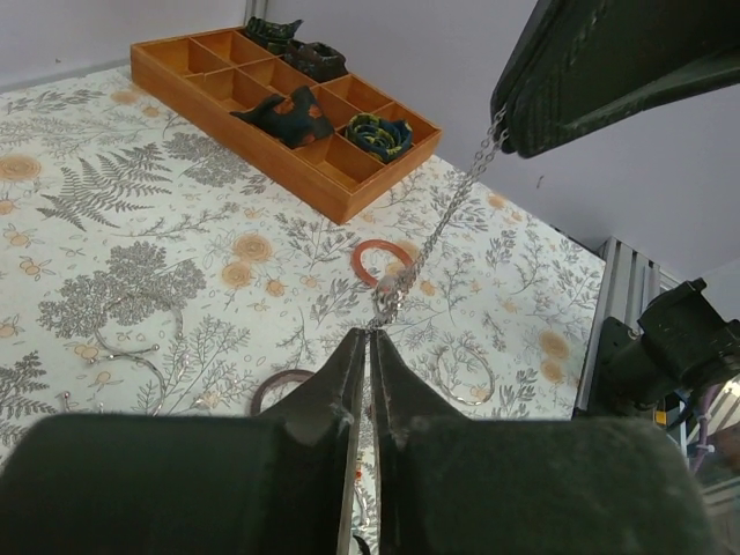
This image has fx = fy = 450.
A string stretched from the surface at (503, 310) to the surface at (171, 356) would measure 36.2 centimeters.
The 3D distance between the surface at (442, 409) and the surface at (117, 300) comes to 37.2 centimeters.
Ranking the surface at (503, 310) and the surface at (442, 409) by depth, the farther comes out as the surface at (503, 310).
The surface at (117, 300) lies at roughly 37.7 centimeters from the camera.
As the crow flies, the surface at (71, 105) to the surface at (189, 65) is 17.5 centimeters.
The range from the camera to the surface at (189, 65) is 62.6 centimeters.
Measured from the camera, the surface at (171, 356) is 36.2 centimeters away.
